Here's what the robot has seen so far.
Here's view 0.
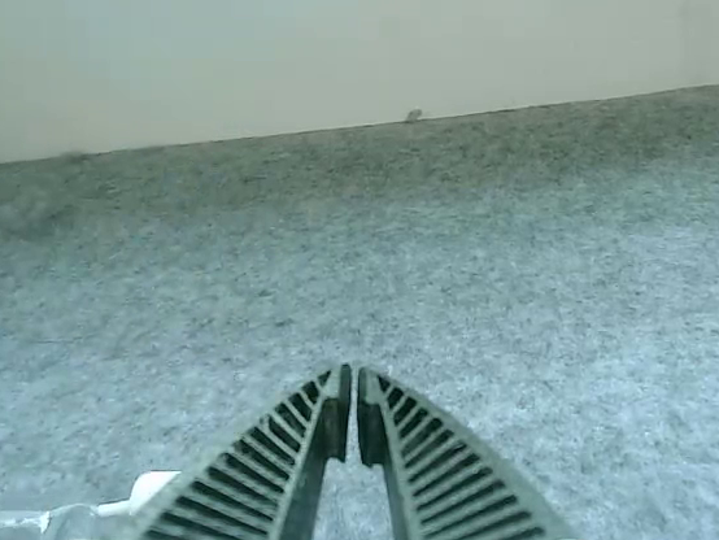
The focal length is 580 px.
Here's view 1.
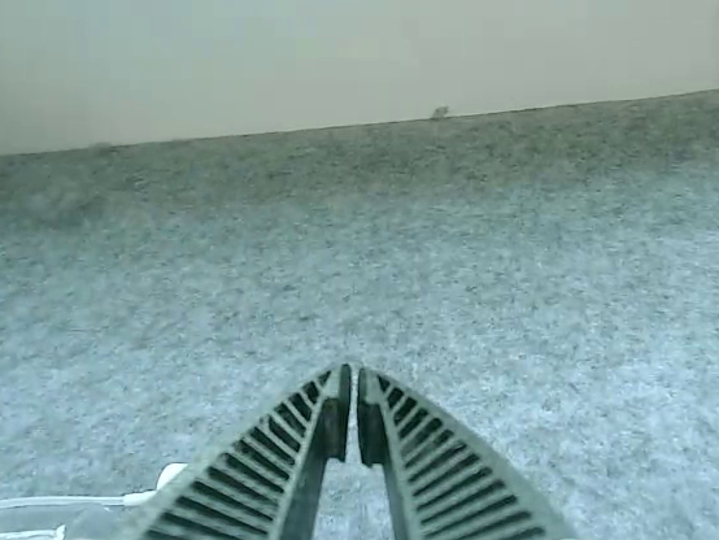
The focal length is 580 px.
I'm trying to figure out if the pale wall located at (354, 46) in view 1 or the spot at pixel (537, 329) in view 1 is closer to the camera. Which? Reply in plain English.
From the camera's viewpoint, the closer of the pale wall located at (354, 46) in view 1 and the spot at pixel (537, 329) in view 1 is the spot at pixel (537, 329) in view 1.
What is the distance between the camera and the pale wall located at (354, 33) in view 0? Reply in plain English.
The pale wall located at (354, 33) in view 0 is at a depth of 16.0 inches.
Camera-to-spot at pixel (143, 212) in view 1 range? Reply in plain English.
The spot at pixel (143, 212) in view 1 has a depth from the camera of 15.5 inches.
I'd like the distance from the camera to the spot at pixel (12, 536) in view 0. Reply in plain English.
Along the camera's viewing axis, the spot at pixel (12, 536) in view 0 is 8.9 inches out.
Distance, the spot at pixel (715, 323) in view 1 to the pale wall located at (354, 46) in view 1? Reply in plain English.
The straight-line distance between the spot at pixel (715, 323) in view 1 and the pale wall located at (354, 46) in view 1 is 11.5 inches.
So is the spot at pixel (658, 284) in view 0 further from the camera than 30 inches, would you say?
nope
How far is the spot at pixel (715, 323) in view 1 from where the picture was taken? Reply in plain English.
The spot at pixel (715, 323) in view 1 lies at roughly 9.9 inches from the camera.
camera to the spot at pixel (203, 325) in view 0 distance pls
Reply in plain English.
The picture puts the spot at pixel (203, 325) in view 0 at a depth of 11.9 inches.
